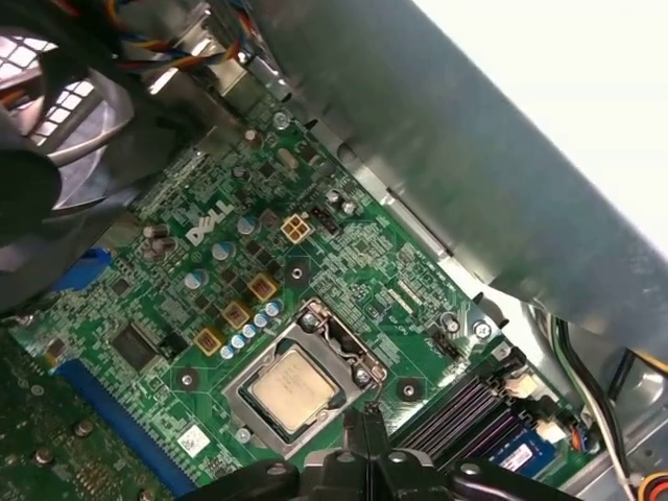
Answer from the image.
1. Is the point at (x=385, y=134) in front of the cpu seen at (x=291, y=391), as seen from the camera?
Yes.
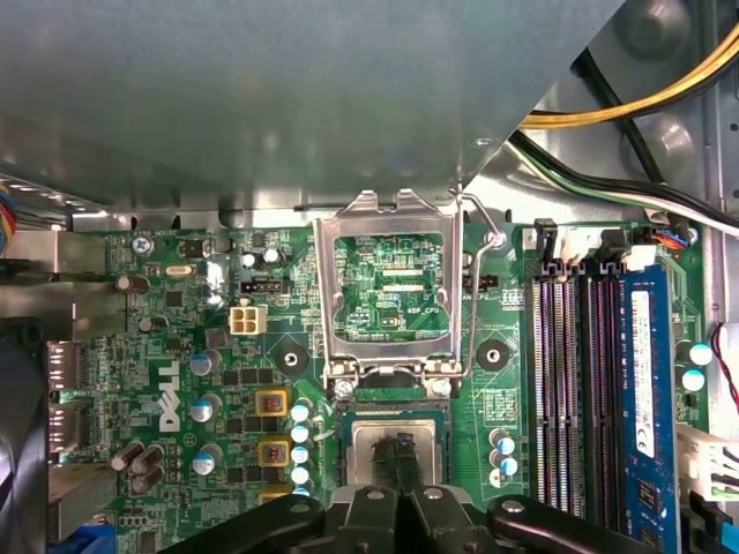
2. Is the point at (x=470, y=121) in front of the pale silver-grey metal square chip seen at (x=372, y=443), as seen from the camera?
Yes.
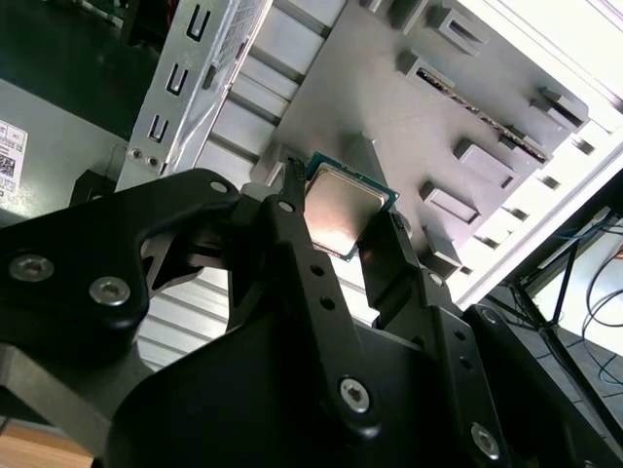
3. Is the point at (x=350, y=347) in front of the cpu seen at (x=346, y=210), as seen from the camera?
Yes.
